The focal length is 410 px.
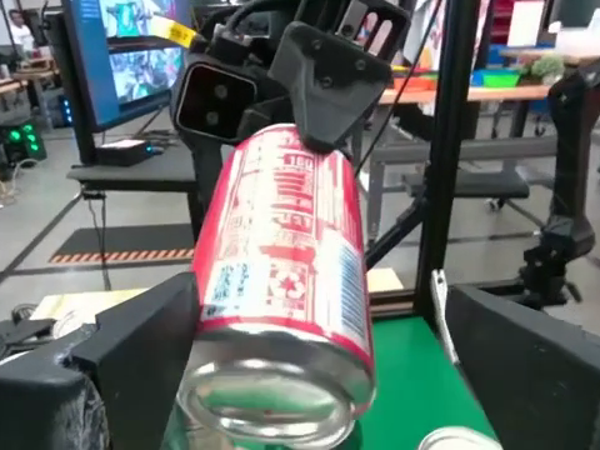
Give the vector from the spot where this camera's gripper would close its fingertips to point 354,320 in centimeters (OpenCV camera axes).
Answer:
(0.9, 0.8, 0.9)

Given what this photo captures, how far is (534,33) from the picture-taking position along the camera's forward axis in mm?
2548

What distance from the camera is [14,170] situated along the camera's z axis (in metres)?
4.193

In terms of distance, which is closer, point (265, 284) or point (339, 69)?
point (265, 284)

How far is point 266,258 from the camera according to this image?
0.404 feet

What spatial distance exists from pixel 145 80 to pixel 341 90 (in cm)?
119.9

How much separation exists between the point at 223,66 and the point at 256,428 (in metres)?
0.199

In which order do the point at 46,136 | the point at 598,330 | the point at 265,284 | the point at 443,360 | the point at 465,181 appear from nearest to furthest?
the point at 265,284
the point at 443,360
the point at 598,330
the point at 465,181
the point at 46,136

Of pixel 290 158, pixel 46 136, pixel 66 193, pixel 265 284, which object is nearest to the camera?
pixel 265 284

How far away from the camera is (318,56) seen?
0.204 metres

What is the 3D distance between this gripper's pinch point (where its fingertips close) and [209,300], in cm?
3.3

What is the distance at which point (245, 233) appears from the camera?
0.433 ft

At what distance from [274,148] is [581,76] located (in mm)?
700

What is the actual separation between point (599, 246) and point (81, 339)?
3.349 meters

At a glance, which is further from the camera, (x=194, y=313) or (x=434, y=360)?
(x=434, y=360)

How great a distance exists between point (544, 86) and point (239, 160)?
253.5 centimetres

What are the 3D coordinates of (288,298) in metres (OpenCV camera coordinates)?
(-0.003, 0.021, 0.114)

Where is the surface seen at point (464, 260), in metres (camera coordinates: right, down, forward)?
(1.015, 0.221, 2.533)

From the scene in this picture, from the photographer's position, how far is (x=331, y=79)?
20.5cm

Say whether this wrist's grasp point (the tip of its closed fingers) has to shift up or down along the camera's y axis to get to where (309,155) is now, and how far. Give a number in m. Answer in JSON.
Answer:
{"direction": "up", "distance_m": 0.048}

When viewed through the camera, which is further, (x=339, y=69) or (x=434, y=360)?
(x=434, y=360)

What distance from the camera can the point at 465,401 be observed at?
58.7 cm

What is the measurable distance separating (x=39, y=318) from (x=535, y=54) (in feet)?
8.874

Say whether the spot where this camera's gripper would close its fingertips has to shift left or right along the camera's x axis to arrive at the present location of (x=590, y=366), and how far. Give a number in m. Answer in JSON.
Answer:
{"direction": "right", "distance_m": 0.039}

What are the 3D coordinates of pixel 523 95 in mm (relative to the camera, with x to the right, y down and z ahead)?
(1176, -683, 2167)

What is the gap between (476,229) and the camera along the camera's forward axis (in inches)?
113.93

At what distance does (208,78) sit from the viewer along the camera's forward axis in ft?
0.793
